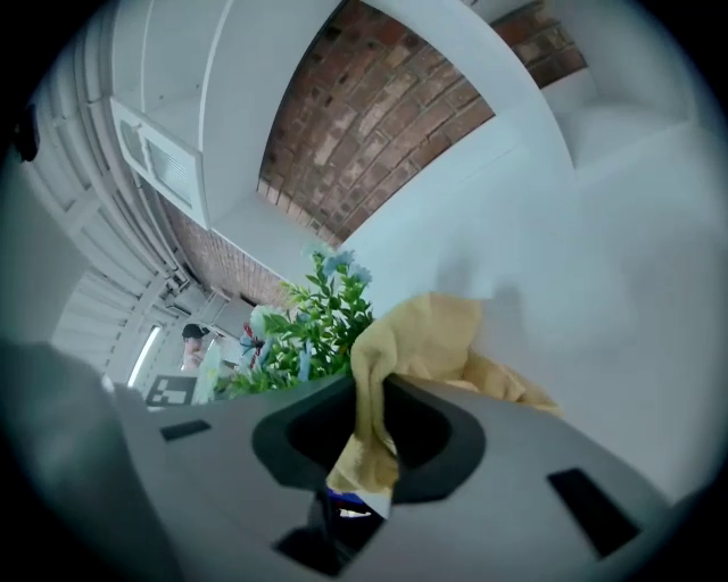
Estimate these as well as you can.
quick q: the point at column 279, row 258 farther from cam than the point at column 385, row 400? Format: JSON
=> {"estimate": true}
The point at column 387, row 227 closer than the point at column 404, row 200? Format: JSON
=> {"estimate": false}
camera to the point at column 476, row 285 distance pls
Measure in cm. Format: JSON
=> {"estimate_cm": 21.8}
